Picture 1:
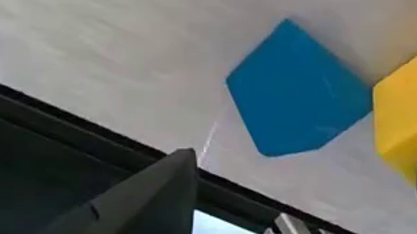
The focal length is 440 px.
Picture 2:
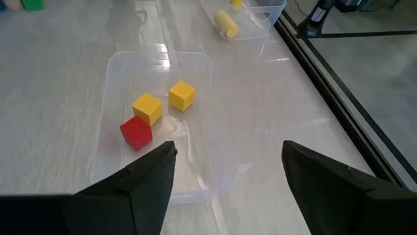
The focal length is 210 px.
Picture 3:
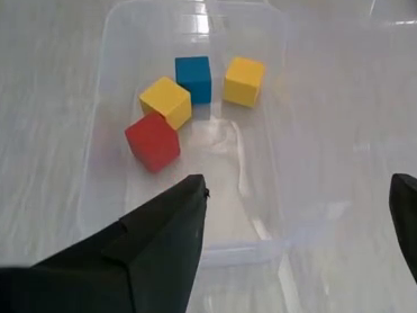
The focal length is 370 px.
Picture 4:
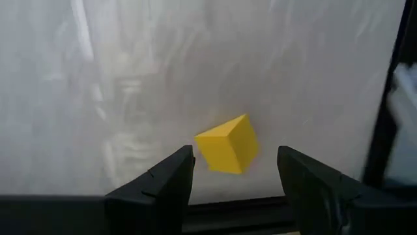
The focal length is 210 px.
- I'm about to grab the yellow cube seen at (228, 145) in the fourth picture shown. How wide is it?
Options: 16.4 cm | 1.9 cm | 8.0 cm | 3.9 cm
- 3.9 cm
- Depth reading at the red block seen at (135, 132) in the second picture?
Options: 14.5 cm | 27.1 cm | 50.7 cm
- 27.1 cm
